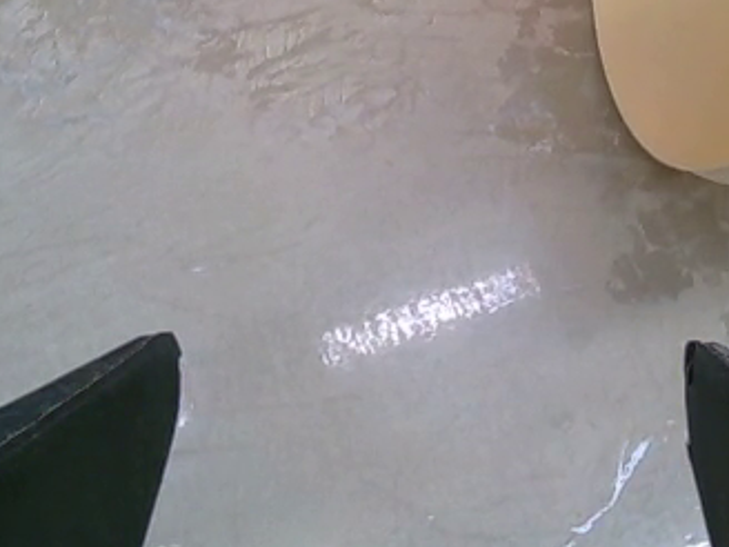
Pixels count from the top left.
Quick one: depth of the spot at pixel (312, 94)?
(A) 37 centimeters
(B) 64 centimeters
A
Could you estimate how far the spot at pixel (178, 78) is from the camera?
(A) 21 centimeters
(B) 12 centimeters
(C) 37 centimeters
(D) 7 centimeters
C
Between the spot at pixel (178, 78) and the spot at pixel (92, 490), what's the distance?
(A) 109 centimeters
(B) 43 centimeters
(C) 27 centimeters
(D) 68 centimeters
C
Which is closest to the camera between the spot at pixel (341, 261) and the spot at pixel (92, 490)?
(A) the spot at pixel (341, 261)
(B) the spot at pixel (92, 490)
B
